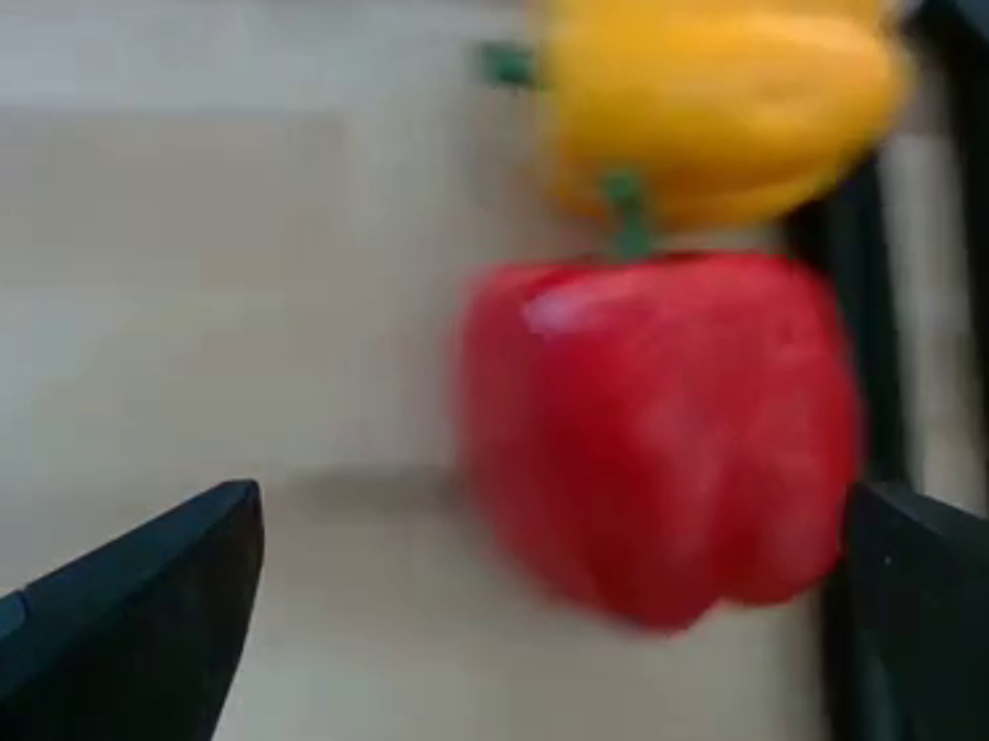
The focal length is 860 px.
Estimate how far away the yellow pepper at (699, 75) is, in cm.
18.0
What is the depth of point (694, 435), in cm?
15.9
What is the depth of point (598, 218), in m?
0.199
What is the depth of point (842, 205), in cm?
22.3
